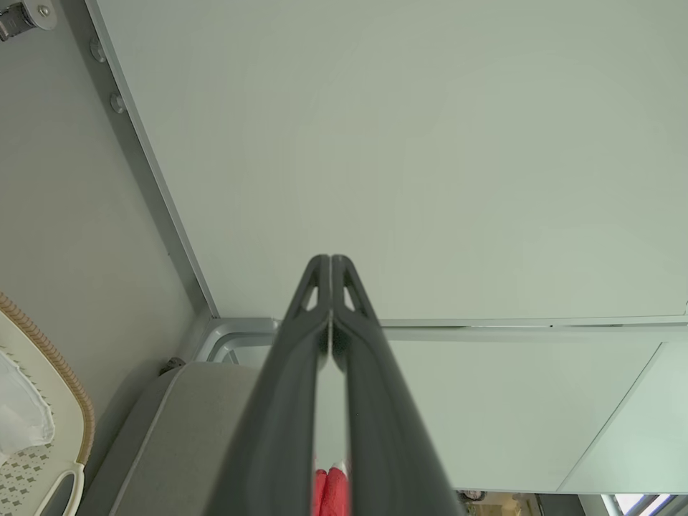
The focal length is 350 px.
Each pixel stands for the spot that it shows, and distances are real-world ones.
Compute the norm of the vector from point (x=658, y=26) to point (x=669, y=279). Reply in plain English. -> 19.6 in
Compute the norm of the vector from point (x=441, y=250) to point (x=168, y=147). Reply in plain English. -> 22.7 in
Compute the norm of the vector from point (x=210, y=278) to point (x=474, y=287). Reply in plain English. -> 23.8 in
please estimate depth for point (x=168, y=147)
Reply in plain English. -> That's 25.0 in.
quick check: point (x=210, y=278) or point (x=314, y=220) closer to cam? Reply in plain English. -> Should be point (x=314, y=220).
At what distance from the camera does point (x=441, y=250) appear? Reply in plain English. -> Around 29.0 in.
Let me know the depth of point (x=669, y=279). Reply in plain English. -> Its depth is about 28.8 in.
